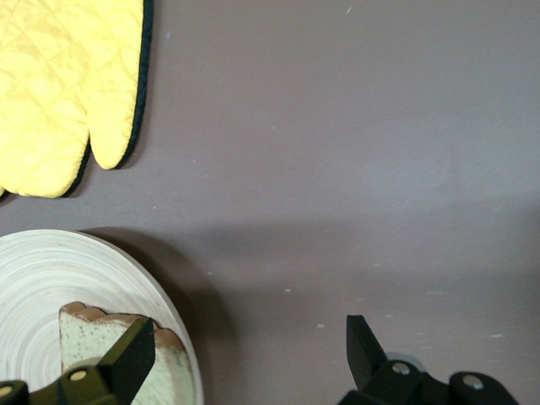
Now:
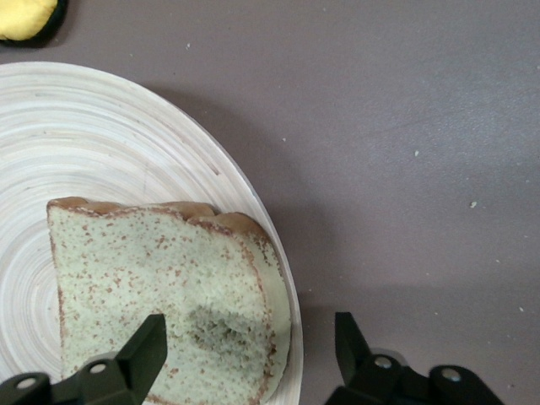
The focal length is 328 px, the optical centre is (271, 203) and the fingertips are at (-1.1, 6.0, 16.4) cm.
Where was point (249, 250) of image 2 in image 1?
[169, 358]
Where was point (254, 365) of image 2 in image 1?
out of view
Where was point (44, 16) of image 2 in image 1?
[68, 185]
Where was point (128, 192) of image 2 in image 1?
[110, 303]
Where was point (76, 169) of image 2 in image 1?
[79, 285]
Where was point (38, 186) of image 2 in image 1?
[55, 292]
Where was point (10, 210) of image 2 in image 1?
[35, 305]
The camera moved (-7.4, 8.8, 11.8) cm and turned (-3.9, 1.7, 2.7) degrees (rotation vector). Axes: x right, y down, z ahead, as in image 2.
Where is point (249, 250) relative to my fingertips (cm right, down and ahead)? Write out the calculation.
Match in image 1: (169, 358)
Lens distortion: small
With the camera's turn undone = (169, 358) rotated by (3.9, -1.7, -2.7) degrees = (168, 337)
Shift in y = 337 - 250 = 87 px
Pixels from centre = 337 - 203 = 134 px
Depth = (focal length * move down - pixels from centre * move ahead) / shift = (328 * 8.8 - 134 * 11.8) / 87 = (2886.4 - 1581.2) / 87 = 1305.2 / 87 = 15.0 cm
Right of the camera = (x - centre x) * depth / focal length = (249 - 271) * 15.0 / 328 = -1.0 cm
Down from the camera = (y - centre y) * depth / focal length = (250 - 203) * 15.0 / 328 = 2.1 cm
From the fingertips = (right, down, depth) - fingertips = (-1.0, 2.1, 15.0) - (-1.1, 6.0, 16.4) = (0.1, -3.9, -1.4) cm
Is that point where the fingertips would close? no
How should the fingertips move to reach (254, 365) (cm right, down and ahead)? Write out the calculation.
Match in image 1: out of view, so can't triangulate
Estimated depth ≈ 15.6 cm
Right of the camera = (x - centre x) * depth / focal length = (254 - 271) * 15.6 / 328 = -0.8 cm
Down from the camera = (y - centre y) * depth / focal length = (365 - 203) * 15.6 / 328 = 7.7 cm
From the fingertips = (right, down, depth) - fingertips = (-0.8, 7.7, 15.6) - (-1.1, 6.0, 16.4) = (0.3, 1.7, -0.8) cm
Is that point where the fingertips would close? maybe
